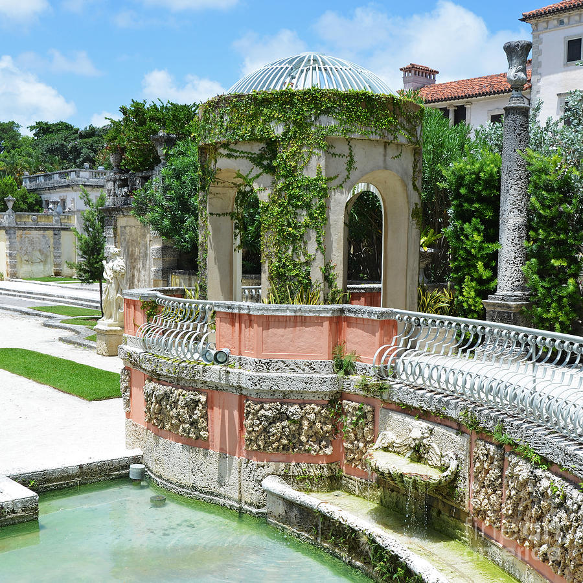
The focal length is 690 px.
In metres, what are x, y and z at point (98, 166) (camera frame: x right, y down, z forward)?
(-15.32, -9.96, 54.78)

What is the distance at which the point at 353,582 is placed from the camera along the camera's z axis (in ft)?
23.4

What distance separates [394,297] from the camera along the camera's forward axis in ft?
36.6

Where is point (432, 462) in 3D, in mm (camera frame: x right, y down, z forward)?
(1509, 1829, 7383)

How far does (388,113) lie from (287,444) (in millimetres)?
4887

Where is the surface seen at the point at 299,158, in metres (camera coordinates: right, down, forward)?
(0.11, -1.85, 9.57)

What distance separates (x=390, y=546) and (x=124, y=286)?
41.7ft

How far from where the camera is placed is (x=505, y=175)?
12672mm

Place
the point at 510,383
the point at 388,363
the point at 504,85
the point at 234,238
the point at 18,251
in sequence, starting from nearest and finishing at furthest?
1. the point at 510,383
2. the point at 388,363
3. the point at 234,238
4. the point at 504,85
5. the point at 18,251

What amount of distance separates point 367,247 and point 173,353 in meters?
10.5

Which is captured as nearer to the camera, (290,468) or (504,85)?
(290,468)

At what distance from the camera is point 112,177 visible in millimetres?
23406

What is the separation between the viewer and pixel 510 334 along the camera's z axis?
6816 mm

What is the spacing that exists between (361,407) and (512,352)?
7.03ft

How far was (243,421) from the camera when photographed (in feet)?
28.6

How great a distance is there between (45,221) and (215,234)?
116 ft

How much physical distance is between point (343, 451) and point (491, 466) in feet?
7.82

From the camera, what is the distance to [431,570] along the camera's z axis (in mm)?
6348

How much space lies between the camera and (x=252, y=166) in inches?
390

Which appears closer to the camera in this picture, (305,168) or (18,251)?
(305,168)

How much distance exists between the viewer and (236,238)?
11.8 metres

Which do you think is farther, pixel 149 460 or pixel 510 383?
pixel 149 460

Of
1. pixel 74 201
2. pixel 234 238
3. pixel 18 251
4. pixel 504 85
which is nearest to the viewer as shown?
pixel 234 238
